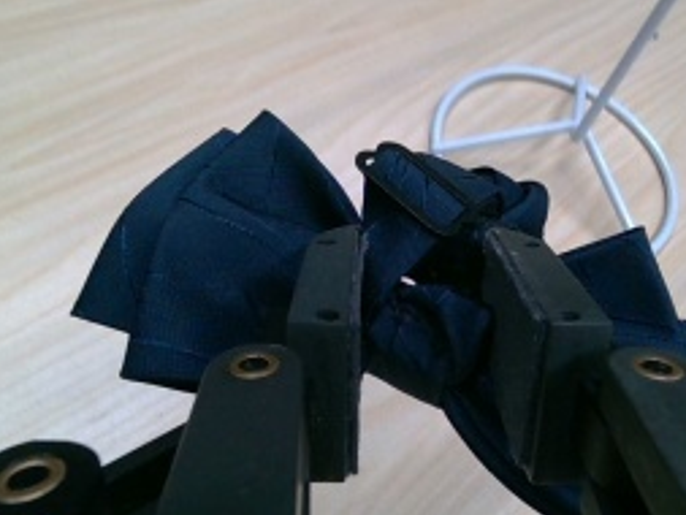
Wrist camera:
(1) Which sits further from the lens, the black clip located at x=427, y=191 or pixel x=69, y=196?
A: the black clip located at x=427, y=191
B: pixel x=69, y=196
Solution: B
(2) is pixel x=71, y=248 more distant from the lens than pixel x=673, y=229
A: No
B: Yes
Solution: A
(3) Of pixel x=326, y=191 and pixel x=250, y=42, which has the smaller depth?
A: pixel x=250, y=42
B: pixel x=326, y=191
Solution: B
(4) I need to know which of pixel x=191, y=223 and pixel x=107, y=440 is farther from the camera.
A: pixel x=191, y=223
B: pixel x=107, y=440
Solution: B
